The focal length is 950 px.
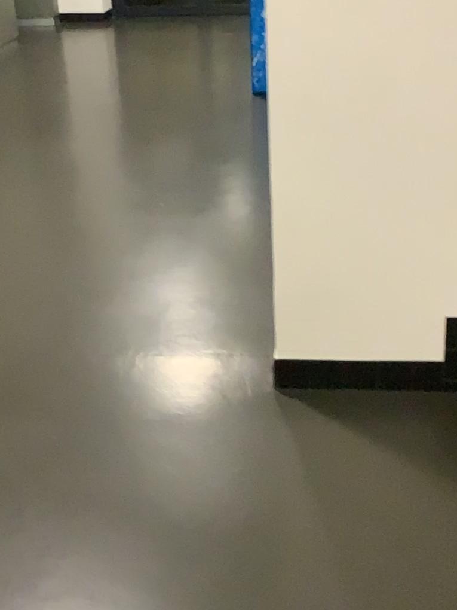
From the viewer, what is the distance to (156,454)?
99.7 inches

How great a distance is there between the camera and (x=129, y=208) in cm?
431

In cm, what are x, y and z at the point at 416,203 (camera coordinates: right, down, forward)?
(50, -27, 250)

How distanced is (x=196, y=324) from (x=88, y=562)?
118cm

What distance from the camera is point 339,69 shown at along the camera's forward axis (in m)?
2.37

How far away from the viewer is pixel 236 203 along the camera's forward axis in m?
4.35

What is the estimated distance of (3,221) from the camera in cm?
417

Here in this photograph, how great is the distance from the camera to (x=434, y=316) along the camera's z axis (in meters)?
2.64

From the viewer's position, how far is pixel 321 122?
2.43 m

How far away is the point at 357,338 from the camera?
269 centimetres

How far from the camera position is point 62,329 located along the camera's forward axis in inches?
128

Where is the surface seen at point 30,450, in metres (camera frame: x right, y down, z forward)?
(-0.52, 0.38, 2.59)

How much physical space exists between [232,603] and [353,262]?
98 cm

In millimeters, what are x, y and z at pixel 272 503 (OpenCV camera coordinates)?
(107, 475, 2315)
